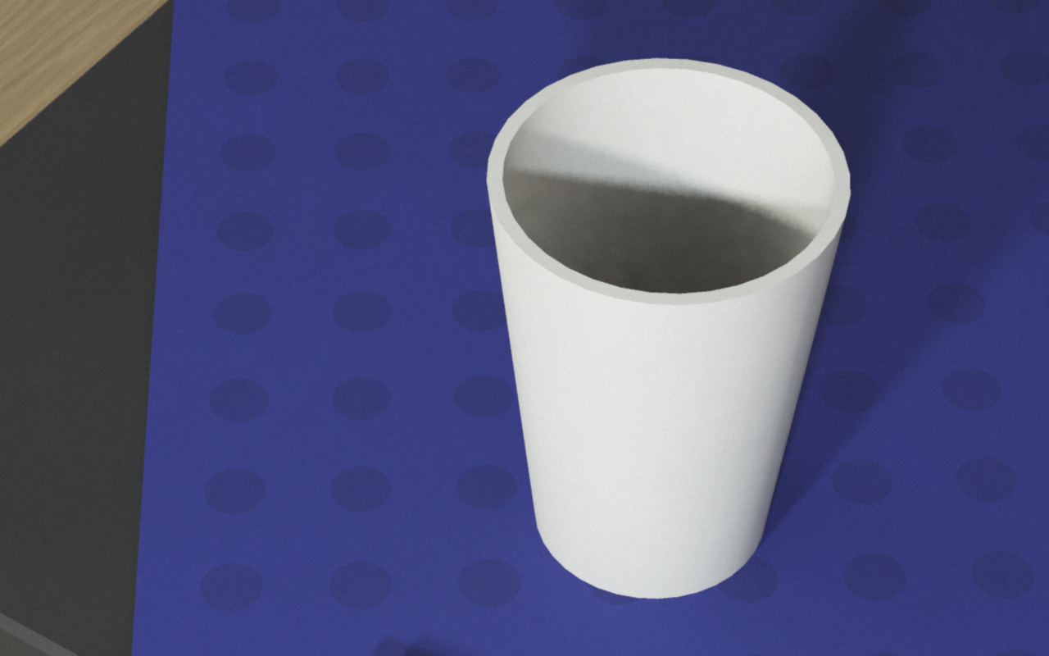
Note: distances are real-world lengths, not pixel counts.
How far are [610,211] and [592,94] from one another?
0.031 m

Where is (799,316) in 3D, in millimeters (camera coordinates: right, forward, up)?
(53, 654, 2)

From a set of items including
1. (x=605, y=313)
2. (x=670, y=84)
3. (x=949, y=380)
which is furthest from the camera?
(x=949, y=380)

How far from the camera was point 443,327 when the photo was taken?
0.764 metres

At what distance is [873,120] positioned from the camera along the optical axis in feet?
2.670

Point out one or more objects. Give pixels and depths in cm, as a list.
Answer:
- cup [661, 373]: 64.9 cm

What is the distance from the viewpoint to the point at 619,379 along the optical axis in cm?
65.3

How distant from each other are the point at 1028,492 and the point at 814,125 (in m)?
0.109

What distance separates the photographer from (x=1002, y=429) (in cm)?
74.3

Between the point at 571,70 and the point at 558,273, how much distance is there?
194 mm

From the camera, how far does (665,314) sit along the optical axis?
0.635 metres

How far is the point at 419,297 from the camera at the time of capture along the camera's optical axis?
2.527ft

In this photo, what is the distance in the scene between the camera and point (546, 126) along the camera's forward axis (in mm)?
676

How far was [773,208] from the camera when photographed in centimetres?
68.8

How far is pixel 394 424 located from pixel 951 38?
0.186 m

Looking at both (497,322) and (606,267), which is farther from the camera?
(497,322)

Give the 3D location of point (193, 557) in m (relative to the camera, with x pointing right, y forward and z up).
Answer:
(-0.069, 0.715, -0.048)
